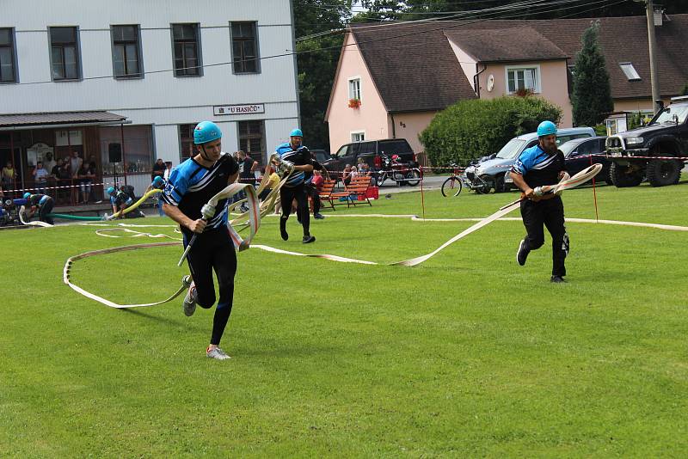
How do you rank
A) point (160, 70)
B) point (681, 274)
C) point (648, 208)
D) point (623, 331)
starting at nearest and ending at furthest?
1. point (623, 331)
2. point (681, 274)
3. point (648, 208)
4. point (160, 70)

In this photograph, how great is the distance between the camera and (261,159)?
44.6 meters

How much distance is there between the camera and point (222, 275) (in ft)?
28.7

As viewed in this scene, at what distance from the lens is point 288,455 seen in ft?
19.4

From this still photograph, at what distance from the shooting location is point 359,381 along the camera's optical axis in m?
7.52

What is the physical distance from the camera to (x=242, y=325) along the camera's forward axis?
1032 cm

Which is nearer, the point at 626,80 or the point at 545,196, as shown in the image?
the point at 545,196

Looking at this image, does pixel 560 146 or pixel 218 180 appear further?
pixel 560 146

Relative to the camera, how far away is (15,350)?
9555 mm

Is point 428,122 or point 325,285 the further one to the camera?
point 428,122

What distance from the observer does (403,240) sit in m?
18.2

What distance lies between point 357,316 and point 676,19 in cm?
6600

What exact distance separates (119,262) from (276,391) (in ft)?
32.9

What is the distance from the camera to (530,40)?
63250 millimetres

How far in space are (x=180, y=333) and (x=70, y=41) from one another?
3379 cm

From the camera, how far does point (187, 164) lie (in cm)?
888

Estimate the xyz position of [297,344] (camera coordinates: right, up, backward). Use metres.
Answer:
(-0.41, -1.03, -9.14)

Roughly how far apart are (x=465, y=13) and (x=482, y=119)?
2579 centimetres

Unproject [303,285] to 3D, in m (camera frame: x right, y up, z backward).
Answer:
(-0.52, -0.71, -12.88)

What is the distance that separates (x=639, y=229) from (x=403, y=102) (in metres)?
44.0

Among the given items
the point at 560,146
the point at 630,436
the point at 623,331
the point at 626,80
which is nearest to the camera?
the point at 630,436

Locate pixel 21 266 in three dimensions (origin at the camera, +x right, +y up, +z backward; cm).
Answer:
(-551, -64, -1742)

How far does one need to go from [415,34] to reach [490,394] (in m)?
60.4
